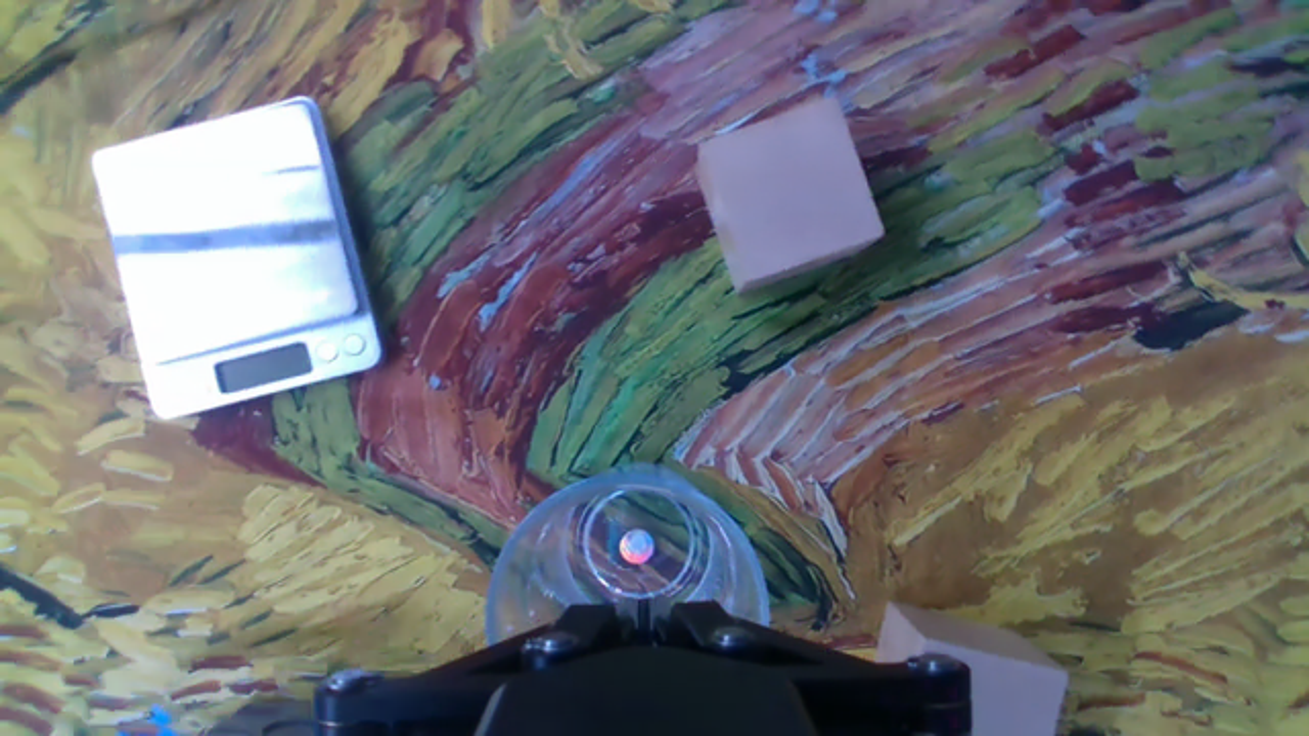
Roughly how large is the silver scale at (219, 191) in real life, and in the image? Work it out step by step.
Actual size ≈ 12.4 cm
Opposite edges: (203, 123), (270, 391)
Size in pixels = √((270 − 203)² + (391 − 123)²) = 276 px
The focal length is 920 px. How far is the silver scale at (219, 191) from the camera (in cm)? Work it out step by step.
Distance from the camera = focal length × actual size / size in pixels = 920 × 12.4 / 276 = 41.3 cm
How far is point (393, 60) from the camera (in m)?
0.426
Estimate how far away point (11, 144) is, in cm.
42.6
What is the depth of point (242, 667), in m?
0.424
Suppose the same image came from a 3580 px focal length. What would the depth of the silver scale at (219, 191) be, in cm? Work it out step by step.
Distance from the camera = focal length × actual size / size in pixels = 3580 × 12.4 / 276 = 160.8 cm
